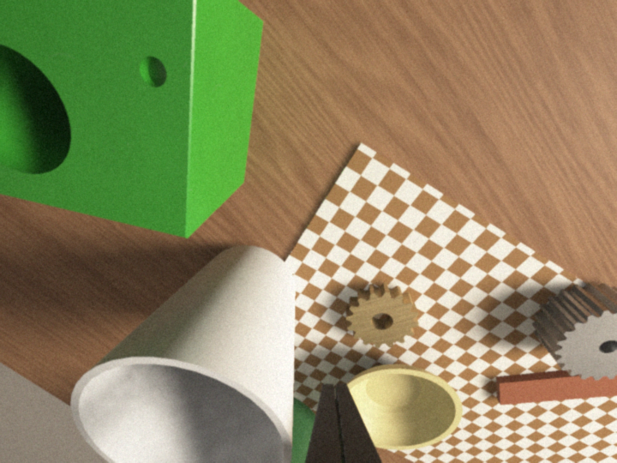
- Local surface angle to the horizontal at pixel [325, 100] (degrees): 0 deg
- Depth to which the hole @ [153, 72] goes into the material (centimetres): 0.4 centimeters
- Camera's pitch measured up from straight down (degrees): 26 deg
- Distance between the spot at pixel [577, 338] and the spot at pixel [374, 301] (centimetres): 11.0 centimeters
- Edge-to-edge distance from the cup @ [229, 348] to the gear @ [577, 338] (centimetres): 14.7 centimeters
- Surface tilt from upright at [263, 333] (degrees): 7 deg
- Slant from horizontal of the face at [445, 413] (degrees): 51 deg
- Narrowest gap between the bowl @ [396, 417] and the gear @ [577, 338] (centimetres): 5.9 centimeters
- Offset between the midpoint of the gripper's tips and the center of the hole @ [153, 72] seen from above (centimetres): 14.6 centimeters
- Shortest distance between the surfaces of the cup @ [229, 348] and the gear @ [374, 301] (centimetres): 3.4 centimeters
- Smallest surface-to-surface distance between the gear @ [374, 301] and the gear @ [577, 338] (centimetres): 7.2 centimeters
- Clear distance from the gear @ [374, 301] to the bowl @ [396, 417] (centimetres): 1.1 centimeters
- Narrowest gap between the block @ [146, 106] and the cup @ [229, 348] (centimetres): 3.1 centimeters
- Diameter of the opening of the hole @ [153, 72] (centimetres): 0.8 centimeters
